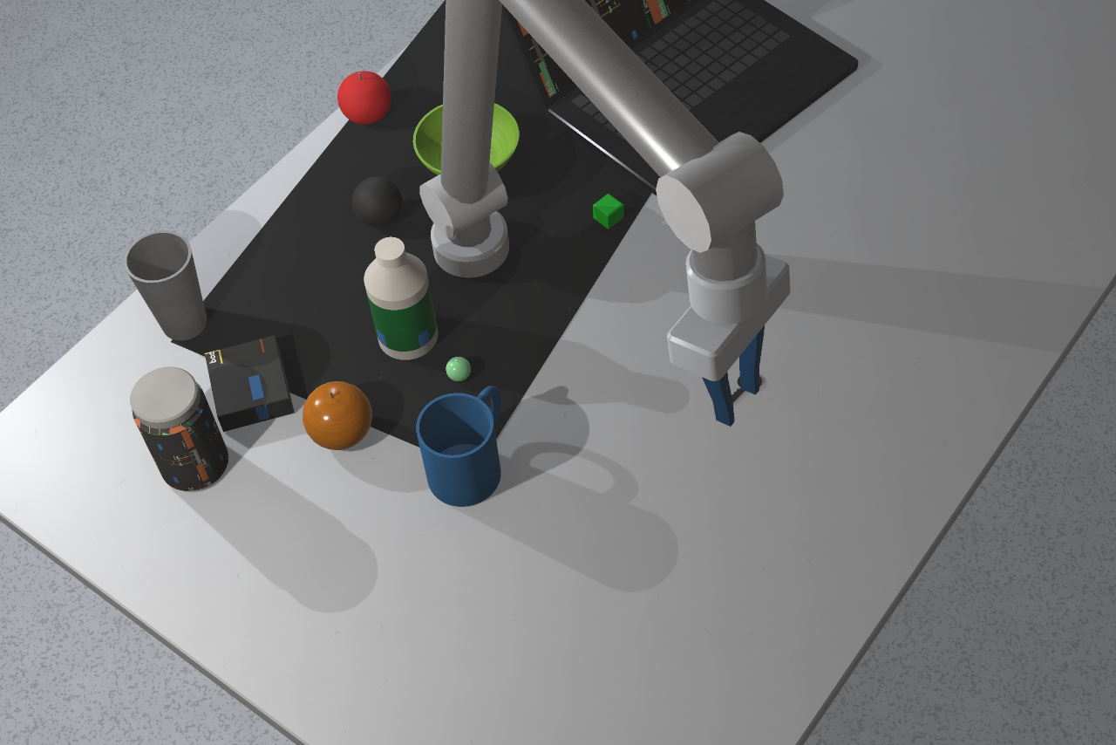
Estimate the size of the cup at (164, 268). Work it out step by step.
Real size ≈ 12.0 cm
Endpoints: (144, 234), (202, 330)
Size in pixels = √((202 − 144)² + (330 − 234)²) = 112 px
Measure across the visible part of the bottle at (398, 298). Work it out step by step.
Real size ≈ 6.2 cm
Endpoints: (370, 304), (430, 292)
Size in pixels = √((430 − 370)² + (304 − 292)²) = 61 px
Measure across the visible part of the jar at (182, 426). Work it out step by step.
Real size ≈ 6.8 cm
Endpoints: (147, 444), (212, 412)
Size in pixels = √((212 − 147)² + (444 − 412)²) = 72 px
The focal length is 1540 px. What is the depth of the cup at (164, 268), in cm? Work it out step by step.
Distance = focal length × real size / size in pixels = 1540 × 12.0 / 112 = 165.0 cm
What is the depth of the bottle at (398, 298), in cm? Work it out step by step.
Distance = focal length × real size / size in pixels = 1540 × 6.2 / 61 = 156.5 cm
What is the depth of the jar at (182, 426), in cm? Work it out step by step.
Distance = focal length × real size / size in pixels = 1540 × 6.8 / 72 = 145.4 cm
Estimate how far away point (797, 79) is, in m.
1.830
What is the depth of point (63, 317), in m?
2.492
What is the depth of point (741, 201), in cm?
112.3
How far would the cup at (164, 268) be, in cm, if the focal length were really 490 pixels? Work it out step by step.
Distance = focal length × real size / size in pixels = 490 × 12.0 / 112 = 52.5 cm
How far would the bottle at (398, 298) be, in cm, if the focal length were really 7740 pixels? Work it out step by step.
Distance = focal length × real size / size in pixels = 7740 × 6.2 / 61 = 786.7 cm
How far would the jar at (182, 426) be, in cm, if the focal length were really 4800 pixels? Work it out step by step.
Distance = focal length × real size / size in pixels = 4800 × 6.8 / 72 = 453.3 cm
